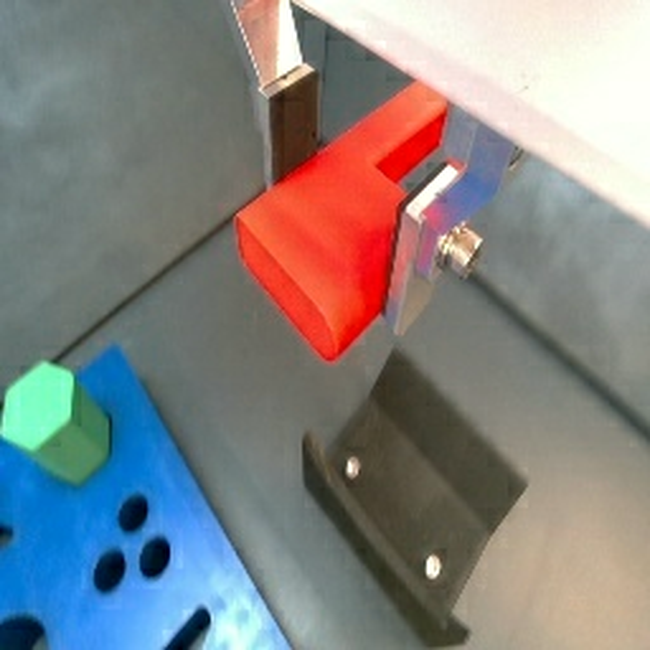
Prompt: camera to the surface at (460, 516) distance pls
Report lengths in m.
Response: 0.294 m

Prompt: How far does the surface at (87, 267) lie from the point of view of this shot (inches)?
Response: 13.7 in

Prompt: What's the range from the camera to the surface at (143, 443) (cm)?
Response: 26.8 cm

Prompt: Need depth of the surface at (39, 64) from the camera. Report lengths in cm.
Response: 31.8 cm

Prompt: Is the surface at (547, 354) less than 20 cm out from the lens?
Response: no

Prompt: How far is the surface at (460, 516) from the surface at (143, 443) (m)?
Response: 0.231 m

